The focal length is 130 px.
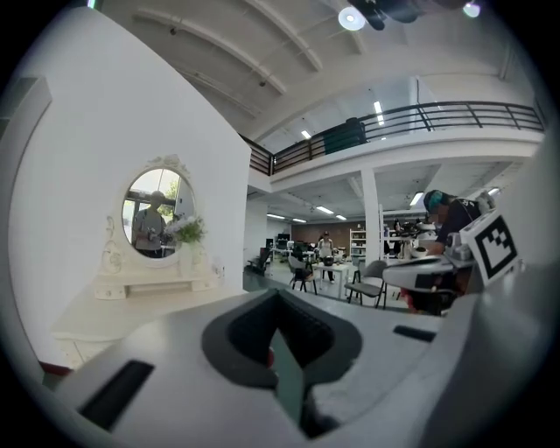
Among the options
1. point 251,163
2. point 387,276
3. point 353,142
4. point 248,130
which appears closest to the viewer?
point 387,276

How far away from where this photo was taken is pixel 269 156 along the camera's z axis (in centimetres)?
359.3

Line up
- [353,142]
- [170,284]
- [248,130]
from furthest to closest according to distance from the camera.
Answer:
[248,130]
[353,142]
[170,284]

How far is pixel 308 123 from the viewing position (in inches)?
175.69

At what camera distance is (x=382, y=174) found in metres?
2.341

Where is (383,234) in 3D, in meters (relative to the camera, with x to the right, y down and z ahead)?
(1.663, 0.170, 1.781)

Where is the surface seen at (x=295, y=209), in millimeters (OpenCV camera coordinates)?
(639, -583, 5166)

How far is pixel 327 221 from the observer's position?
5.504m

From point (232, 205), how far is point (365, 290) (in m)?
1.844

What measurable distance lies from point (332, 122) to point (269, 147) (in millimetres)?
2857

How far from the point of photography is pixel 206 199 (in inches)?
33.81

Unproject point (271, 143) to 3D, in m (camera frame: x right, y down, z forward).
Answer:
(-0.320, -3.507, 5.164)

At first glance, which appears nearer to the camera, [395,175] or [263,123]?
[395,175]

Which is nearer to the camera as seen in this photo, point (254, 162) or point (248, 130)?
point (254, 162)

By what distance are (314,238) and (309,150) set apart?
3.756m

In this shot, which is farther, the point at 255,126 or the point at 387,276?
the point at 255,126

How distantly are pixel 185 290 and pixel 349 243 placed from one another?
18.371 ft

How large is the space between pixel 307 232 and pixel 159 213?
5539 millimetres

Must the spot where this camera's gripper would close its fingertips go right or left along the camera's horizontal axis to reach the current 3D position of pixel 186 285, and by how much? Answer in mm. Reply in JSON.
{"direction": "left", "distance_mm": 571}

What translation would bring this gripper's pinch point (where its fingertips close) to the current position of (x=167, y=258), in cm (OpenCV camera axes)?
(-67.0, 15.1, 52.5)

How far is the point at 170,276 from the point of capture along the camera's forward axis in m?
0.618

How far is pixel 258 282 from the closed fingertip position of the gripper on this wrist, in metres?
3.258

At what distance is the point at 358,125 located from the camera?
214.1cm

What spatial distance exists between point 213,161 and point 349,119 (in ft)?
10.076

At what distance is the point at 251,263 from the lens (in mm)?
3937

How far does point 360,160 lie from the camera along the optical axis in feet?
6.665

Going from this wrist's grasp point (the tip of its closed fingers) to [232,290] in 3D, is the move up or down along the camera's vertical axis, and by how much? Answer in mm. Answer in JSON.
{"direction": "down", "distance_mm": 376}
